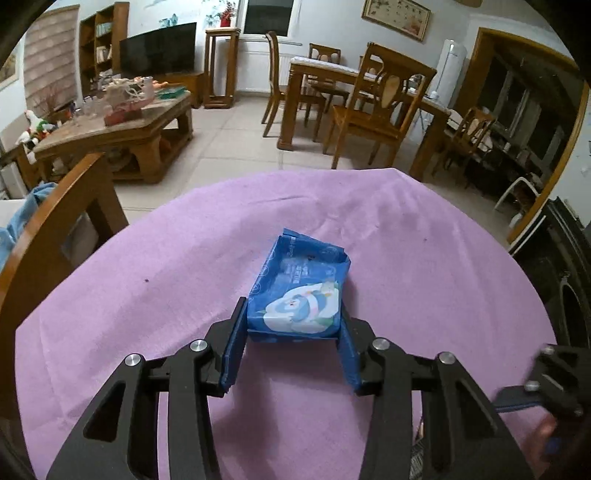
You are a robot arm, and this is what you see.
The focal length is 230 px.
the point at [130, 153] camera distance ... 126.2 centimeters.
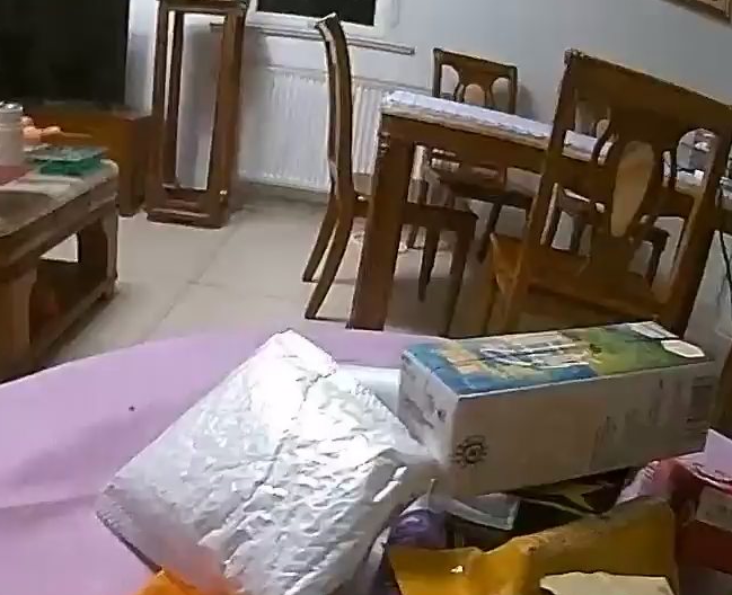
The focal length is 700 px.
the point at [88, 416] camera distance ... 32.4 centimeters.
